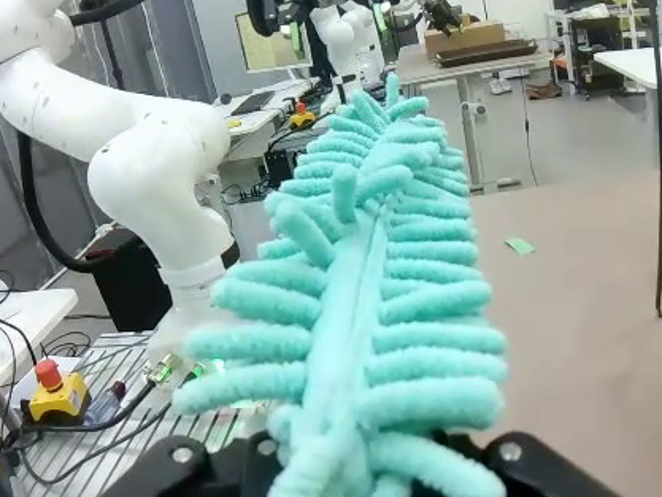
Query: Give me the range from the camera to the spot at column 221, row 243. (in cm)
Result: Estimated at 77.5 centimetres.
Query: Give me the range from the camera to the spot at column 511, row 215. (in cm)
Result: Estimated at 81.7 centimetres.
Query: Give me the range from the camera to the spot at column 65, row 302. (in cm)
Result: Estimated at 98.9 centimetres.
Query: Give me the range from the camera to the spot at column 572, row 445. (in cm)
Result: Estimated at 41.3 centimetres.
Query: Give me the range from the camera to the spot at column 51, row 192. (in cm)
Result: Estimated at 363.9 centimetres.
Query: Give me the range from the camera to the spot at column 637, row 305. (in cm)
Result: Estimated at 54.8 centimetres.
